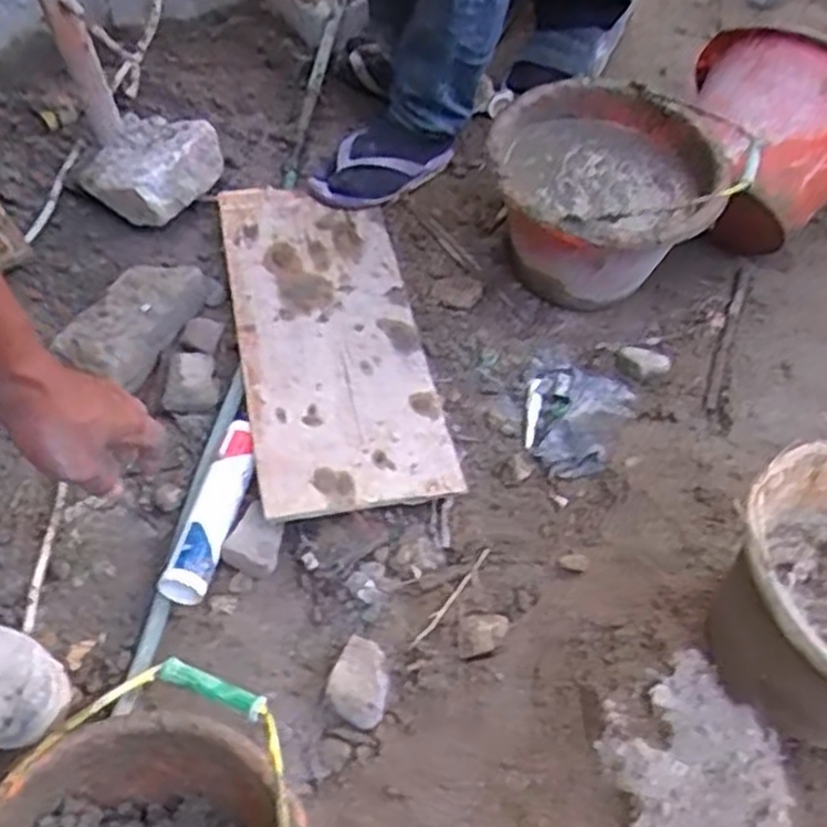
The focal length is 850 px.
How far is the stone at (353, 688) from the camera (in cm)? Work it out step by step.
Endpoints: (357, 635), (357, 728)
Real span ≈ 9.4 cm
Span in pixels = 728 − 635 = 93 px
Distance from the camera = focal length × real span / span in pixels = 850 × 9.4 / 93 = 85.9 cm
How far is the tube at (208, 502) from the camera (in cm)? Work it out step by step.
Endpoints: (249, 424), (171, 602)
Real span ≈ 21.6 cm
Span in pixels = √((249 − 171)² + (602 − 424)²) = 194 px
Distance from the camera = focal length × real span / span in pixels = 850 × 21.6 / 194 = 94.6 cm
